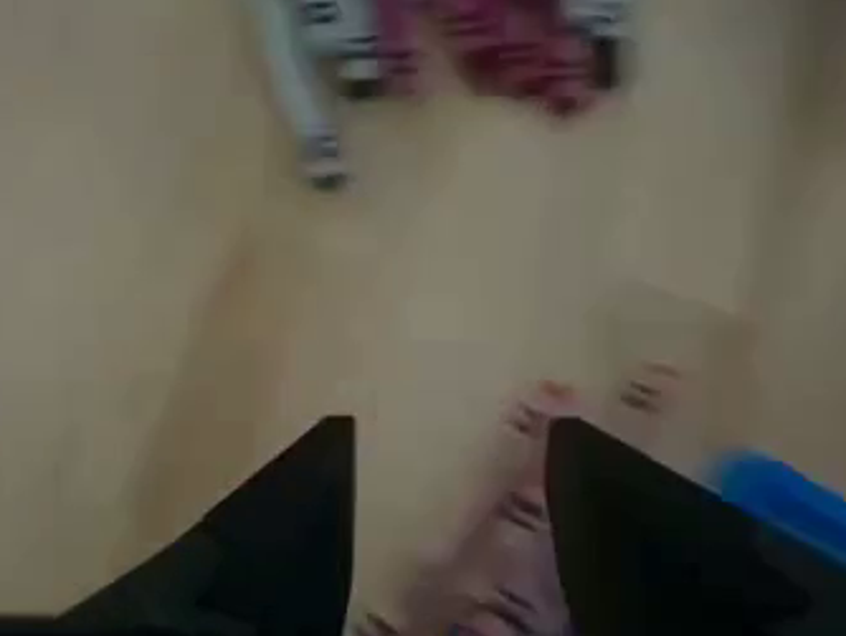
[request] Tell me whether the silvery-grey crayon seen at (290, 64) sits left of the fingers. Return a boolean.
[reply] True
[request] In the wrist-mounted camera's picture, how far above or below the tool's aim does the silvery-grey crayon seen at (290, 64) appear? (Unit: mm) A rough figure will do.
[reply] 44mm up
[request] How far in front of the tool tip does the silvery-grey crayon seen at (290, 64) sit along the gripper's pointing direction, ignoring sideways offset? (Unit: mm) A rough figure will do.
[reply] 127mm
